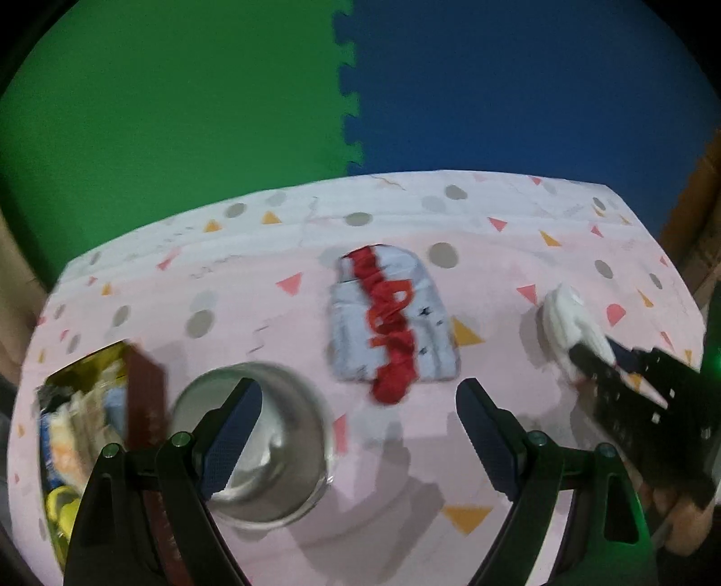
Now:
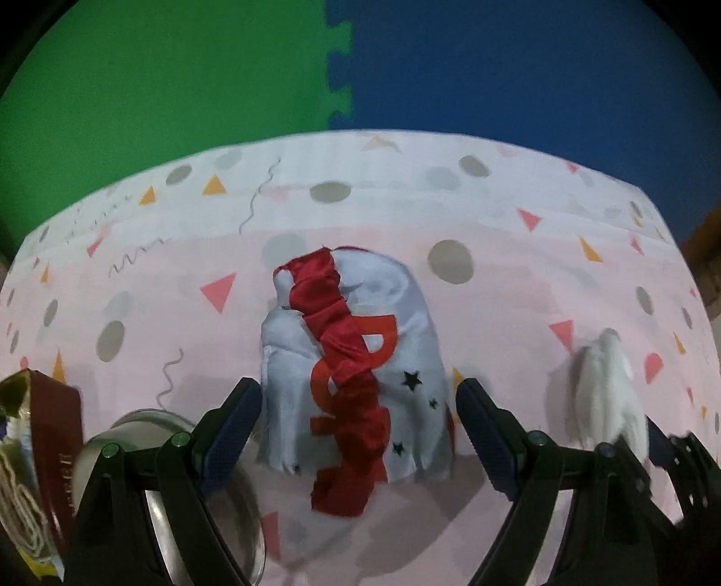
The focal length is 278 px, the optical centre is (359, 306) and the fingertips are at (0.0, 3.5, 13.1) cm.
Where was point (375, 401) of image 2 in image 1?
[405, 327]
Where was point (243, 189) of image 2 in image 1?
[294, 219]
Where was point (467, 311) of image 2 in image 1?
[457, 282]
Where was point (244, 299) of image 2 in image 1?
[311, 286]
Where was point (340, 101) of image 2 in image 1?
[353, 153]
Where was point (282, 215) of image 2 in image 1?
[328, 235]
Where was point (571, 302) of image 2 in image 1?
[535, 273]
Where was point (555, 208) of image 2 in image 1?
[520, 214]
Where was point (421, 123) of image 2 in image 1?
[415, 165]
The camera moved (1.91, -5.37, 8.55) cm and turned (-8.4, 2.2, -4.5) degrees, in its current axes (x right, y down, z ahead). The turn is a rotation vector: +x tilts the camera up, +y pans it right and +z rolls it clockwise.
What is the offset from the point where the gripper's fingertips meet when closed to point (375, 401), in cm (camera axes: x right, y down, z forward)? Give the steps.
In image 1: (405, 327)
Lens distortion: small
Corrected for the turn = (405, 327) rotated by (8.4, -2.2, 4.5) degrees = (394, 289)
Disparity in y = 289 - 401 = -112 px
Pixels from centre = 289 - 306 = -17 px
Depth = (focal length * move down - pixels from centre * move ahead) / disparity = (278 * (-5.37) - (-17) * 8.55) / (-112) = (-1492.86 - (-145.35)) / (-112) = -1347.51 / (-112) = 12.0 cm
Right of the camera: about 0.7 cm
Down from the camera: about 4.3 cm
From the fingertips = (right, down, depth) - fingertips = (0.7, 4.3, 12.0) - (0.0, 3.5, 13.1) = (0.7, 0.8, -1.1) cm
If I closed now, would that point be between the fingertips? yes
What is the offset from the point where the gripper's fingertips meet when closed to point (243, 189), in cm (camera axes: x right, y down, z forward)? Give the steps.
In image 1: (294, 219)
Lens distortion: too large to triangulate
Depth by eye: about 20.3 cm
Right of the camera: about -9.7 cm
Down from the camera: about -9.7 cm
From the fingertips = (right, down, depth) - fingertips = (-9.7, -9.7, 20.3) - (0.0, 3.5, 13.1) = (-9.7, -13.2, 7.2) cm
If I closed now, would that point be between the fingertips? no
